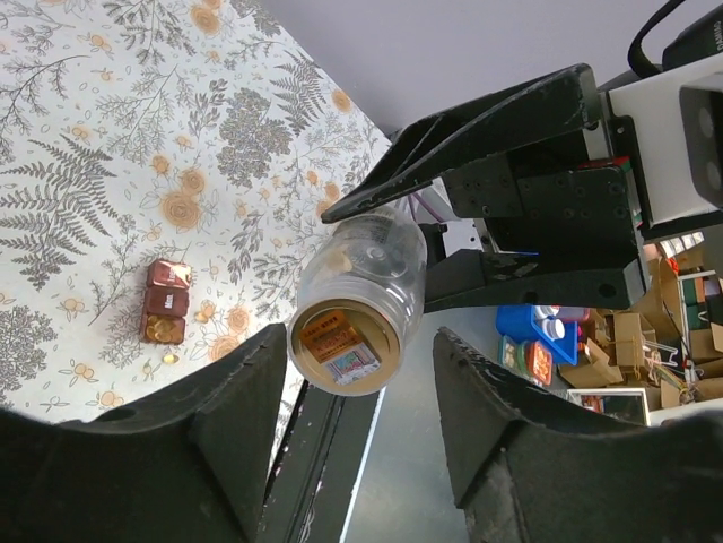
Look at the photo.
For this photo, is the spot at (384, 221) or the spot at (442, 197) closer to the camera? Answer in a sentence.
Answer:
Pretty sure it's the spot at (384, 221).
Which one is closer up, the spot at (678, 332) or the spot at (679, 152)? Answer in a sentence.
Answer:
The nearer one is the spot at (679, 152).
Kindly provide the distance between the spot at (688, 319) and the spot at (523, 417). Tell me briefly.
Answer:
Roughly 4.472 m in a straight line.
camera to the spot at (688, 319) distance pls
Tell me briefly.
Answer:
Looks like 3.630 m.
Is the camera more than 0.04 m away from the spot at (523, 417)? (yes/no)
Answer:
yes
